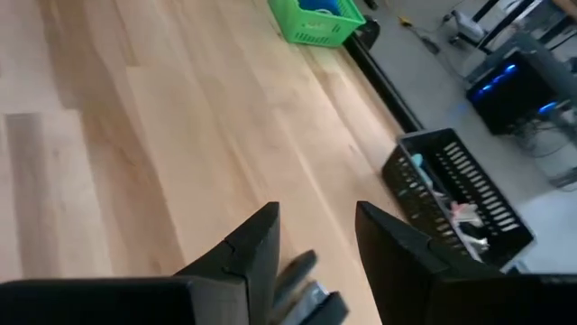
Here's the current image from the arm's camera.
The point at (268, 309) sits 85 mm from the camera.
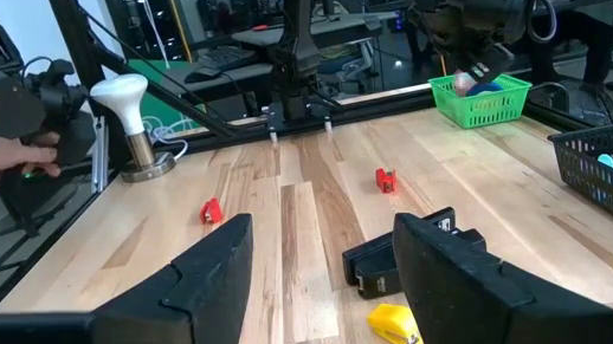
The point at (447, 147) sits 577 mm from the camera.
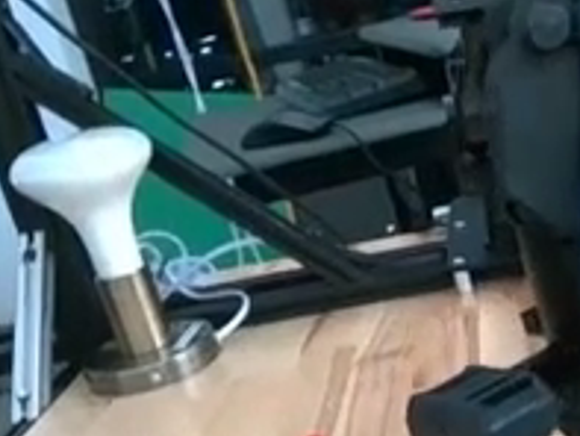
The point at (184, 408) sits 662 mm from the camera.
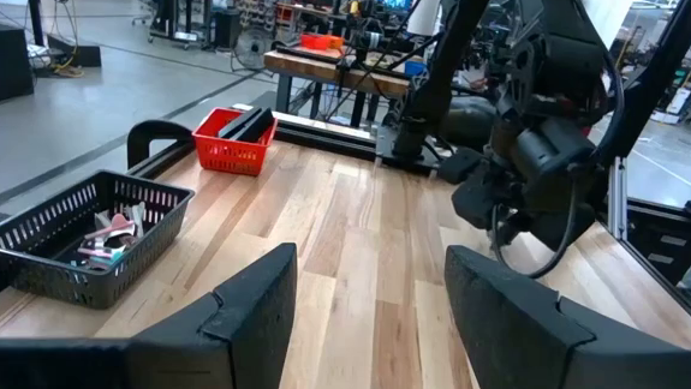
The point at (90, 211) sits 407 mm from the camera.
